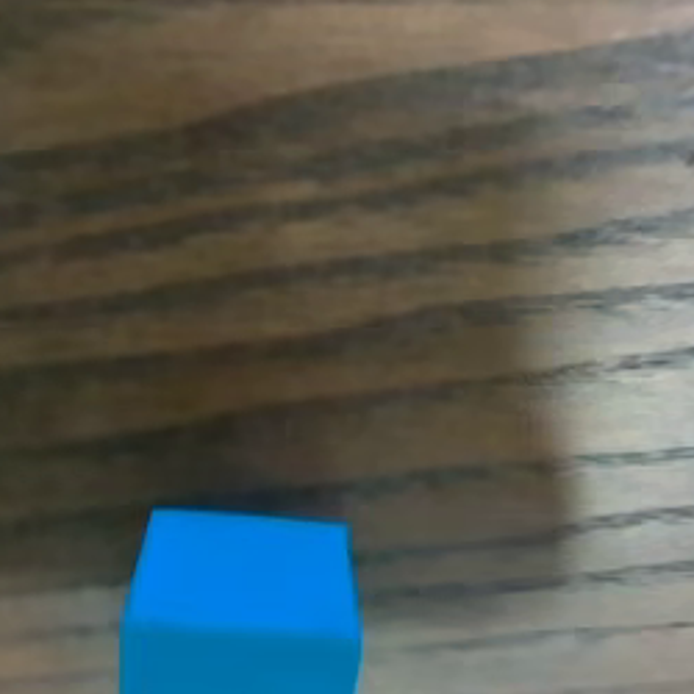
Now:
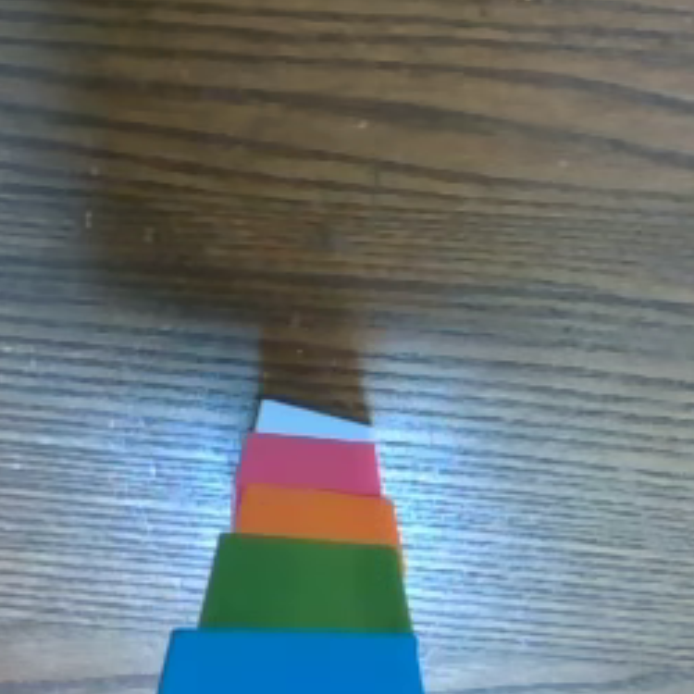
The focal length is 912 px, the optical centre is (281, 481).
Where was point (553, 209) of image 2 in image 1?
out of view
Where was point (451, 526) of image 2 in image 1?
out of view
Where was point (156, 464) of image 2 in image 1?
out of view
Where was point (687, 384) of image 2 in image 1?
out of view
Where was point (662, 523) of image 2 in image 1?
out of view
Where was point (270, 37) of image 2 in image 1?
out of view
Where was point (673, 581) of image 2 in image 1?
out of view
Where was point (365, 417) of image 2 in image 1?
out of view
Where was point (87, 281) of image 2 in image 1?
out of view
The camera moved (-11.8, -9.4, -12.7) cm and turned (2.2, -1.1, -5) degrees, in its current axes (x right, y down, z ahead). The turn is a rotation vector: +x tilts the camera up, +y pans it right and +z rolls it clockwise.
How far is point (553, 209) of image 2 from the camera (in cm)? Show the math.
In image 1: out of view, so can't triangulate
Depth by eye ≈ 18.6 cm
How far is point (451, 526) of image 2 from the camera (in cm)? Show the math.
In image 1: out of view, so can't triangulate
Depth by eye ≈ 21.2 cm
